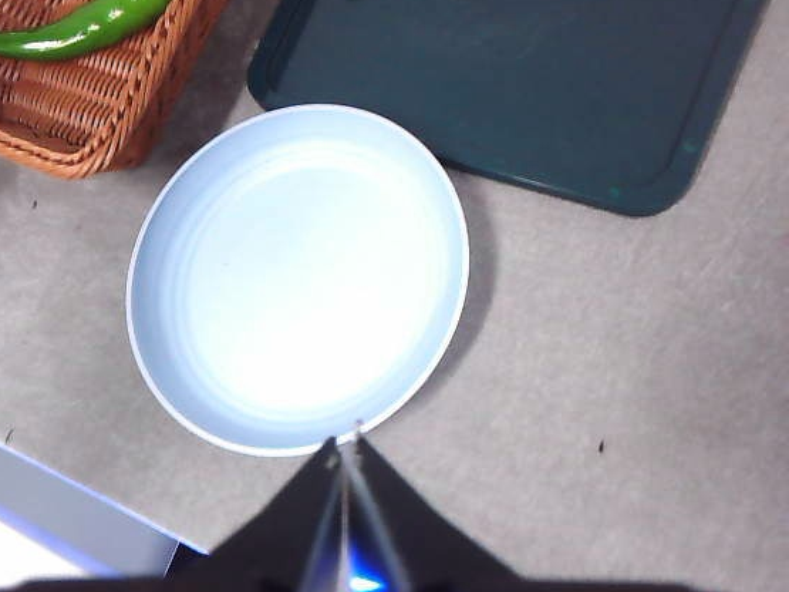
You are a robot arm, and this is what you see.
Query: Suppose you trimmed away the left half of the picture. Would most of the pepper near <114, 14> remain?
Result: no
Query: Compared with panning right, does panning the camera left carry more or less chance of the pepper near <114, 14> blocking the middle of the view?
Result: more
